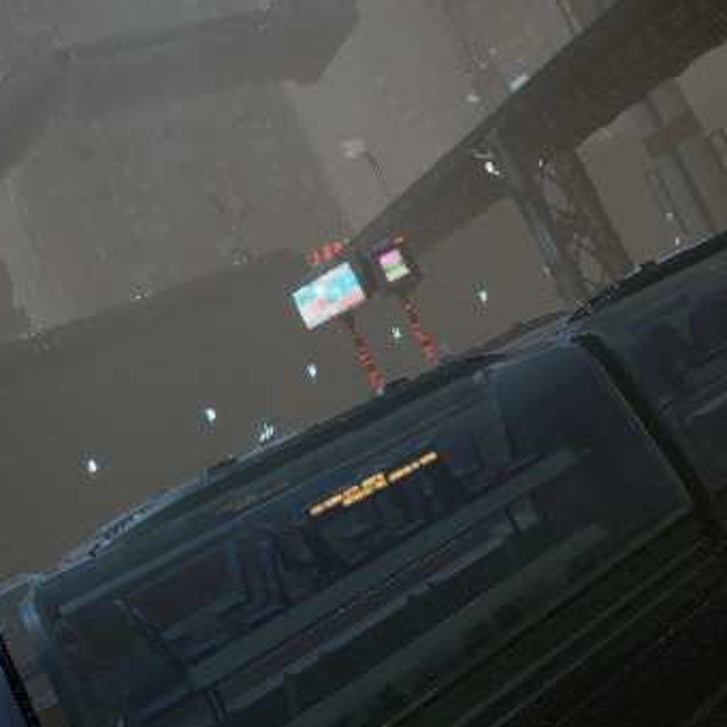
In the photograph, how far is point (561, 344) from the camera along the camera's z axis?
10.3 m

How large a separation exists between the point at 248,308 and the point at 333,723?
28247mm

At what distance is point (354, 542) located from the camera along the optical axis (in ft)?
30.4

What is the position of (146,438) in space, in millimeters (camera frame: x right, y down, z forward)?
(-10194, 3507, 30383)

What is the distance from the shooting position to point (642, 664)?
8.78 meters

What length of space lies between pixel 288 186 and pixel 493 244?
50.5ft

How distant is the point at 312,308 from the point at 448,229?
1104 cm

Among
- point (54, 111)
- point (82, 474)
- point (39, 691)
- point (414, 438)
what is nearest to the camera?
point (414, 438)

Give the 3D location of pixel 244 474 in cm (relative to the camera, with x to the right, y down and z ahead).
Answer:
(-146, 134, 800)

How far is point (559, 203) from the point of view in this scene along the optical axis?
153 feet

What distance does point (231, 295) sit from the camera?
3460 centimetres

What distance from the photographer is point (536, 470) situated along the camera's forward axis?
9022 millimetres

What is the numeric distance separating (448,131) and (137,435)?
63.6m

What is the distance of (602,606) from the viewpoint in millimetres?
8697

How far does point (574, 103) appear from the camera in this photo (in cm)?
2370

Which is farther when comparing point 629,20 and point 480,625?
point 629,20

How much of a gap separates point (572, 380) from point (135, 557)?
2390 cm

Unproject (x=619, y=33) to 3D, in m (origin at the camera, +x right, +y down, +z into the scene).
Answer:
(7.05, -9.37, 21.65)

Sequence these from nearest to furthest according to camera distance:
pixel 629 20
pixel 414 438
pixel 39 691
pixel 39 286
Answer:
1. pixel 414 438
2. pixel 629 20
3. pixel 39 691
4. pixel 39 286

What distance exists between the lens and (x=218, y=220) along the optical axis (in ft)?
149

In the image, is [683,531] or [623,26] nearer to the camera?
[683,531]

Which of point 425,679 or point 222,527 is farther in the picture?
point 222,527

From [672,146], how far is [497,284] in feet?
40.7
